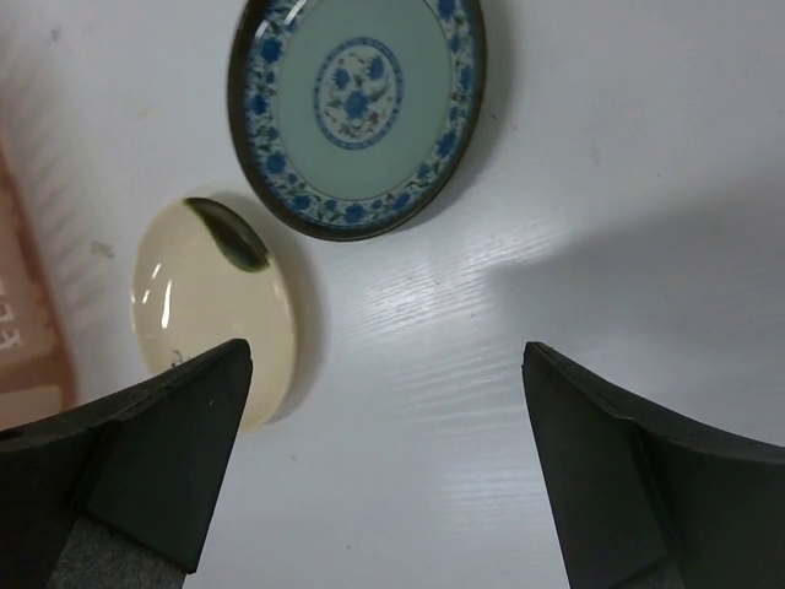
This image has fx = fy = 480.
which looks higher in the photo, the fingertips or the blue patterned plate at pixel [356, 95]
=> The blue patterned plate at pixel [356, 95].
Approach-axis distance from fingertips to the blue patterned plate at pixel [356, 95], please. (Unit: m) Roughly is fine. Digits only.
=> 0.15
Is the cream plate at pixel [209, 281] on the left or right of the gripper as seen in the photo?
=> left
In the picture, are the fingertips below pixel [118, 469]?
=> Nope.
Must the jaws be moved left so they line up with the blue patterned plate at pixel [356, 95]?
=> Yep.
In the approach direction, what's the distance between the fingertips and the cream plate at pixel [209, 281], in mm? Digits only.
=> 125
